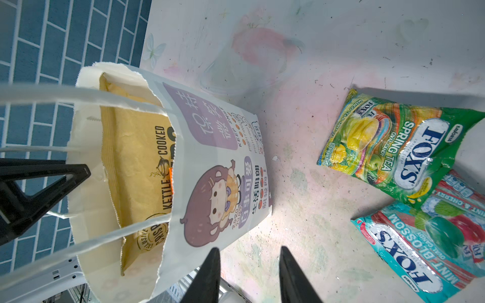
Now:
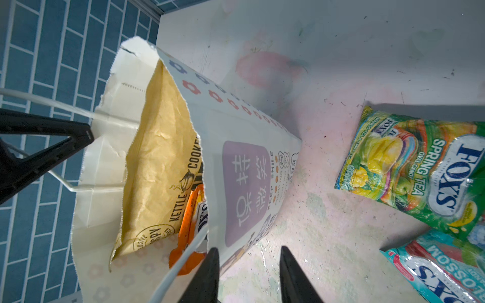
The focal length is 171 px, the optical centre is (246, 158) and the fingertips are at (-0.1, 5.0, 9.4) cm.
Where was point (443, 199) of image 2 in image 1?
[407, 174]
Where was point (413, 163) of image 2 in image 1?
[386, 142]
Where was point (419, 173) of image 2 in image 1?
[389, 151]
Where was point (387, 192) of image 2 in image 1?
[361, 168]
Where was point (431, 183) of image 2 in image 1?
[398, 160]
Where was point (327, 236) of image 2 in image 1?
[307, 208]
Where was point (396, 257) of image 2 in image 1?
[363, 225]
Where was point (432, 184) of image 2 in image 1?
[399, 161]
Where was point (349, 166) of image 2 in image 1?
[331, 144]
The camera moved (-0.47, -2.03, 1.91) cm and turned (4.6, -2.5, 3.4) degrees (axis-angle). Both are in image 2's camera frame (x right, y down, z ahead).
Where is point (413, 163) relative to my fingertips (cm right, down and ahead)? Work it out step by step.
In image 1: (386, 142)
Lens distortion: small
Without the rotation = (386, 142) rotated by (-4.6, 2.5, -3.4) degrees = (397, 147)
Parallax in x = 397 - 413 = -16 px
Pixels from centre = 397 - 246 = 151 px
Depth = (focal length * move right - pixels from centre * move ahead) / parallax = (171 * (-0.47) - 151 * 1.91) / (-16) = (-80.37 - 288.41) / (-16) = -368.78 / (-16) = 23.0 cm
Right of the camera ≈ 22.6 cm
Down from the camera ≈ 0.5 cm
From the fingertips = (right, down, depth) - fingertips = (22.6, 0.5, 23.0) - (-0.1, 5.0, 9.4) = (22.7, -4.5, 13.6) cm
Is that point where the fingertips would close? no
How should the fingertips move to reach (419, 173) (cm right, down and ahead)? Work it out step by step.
In image 1: (389, 151)
Lens distortion: small
Without the rotation = (389, 151) rotated by (-4.6, 2.5, -3.4) degrees = (402, 156)
Parallax in x = 402 - 419 = -17 px
Pixels from centre = 402 - 246 = 156 px
Depth = (focal length * move right - pixels from centre * move ahead) / parallax = (171 * (-0.47) - 156 * 1.91) / (-17) = (-80.37 - 297.96) / (-17) = -378.33 / (-17) = 22.3 cm
Right of the camera ≈ 22.6 cm
Down from the camera ≈ 1.7 cm
From the fingertips = (right, down, depth) - fingertips = (22.6, 1.7, 22.3) - (-0.1, 5.0, 9.4) = (22.7, -3.3, 12.9) cm
Is that point where the fingertips would close? no
